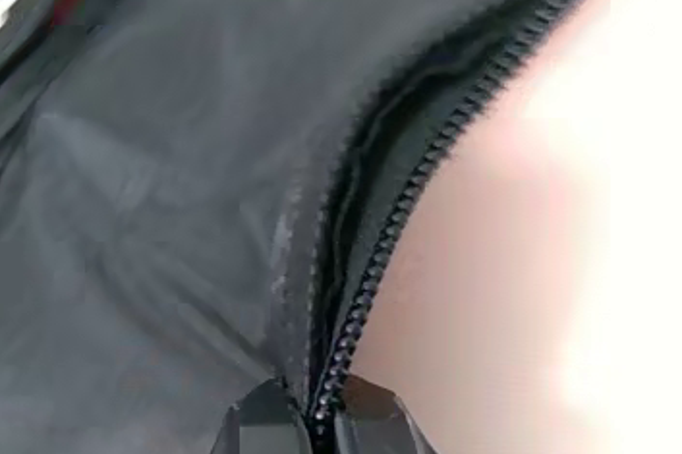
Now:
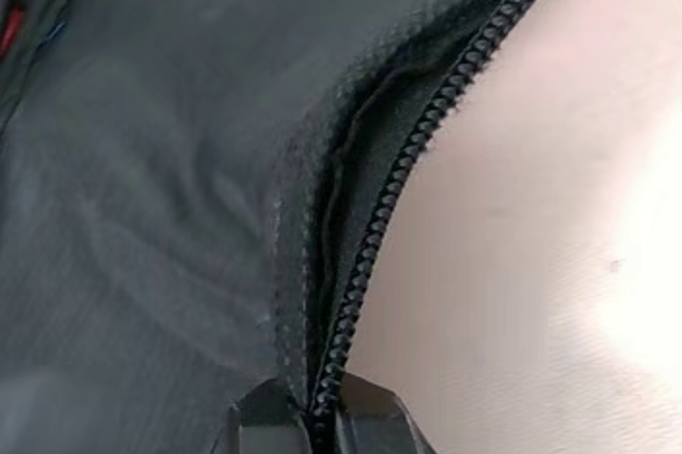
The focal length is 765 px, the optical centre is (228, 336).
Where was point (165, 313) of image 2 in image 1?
moved
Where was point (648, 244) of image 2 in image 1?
out of view
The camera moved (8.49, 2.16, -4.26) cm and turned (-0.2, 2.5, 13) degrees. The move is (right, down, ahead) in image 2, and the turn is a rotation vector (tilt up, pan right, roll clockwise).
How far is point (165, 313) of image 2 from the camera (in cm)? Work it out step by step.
Match in image 1: it moved, so can't triangulate
Depth ≈ 13.1 cm
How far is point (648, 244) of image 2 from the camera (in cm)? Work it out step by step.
Match in image 1: out of view, so can't triangulate
Depth ≈ 12.9 cm
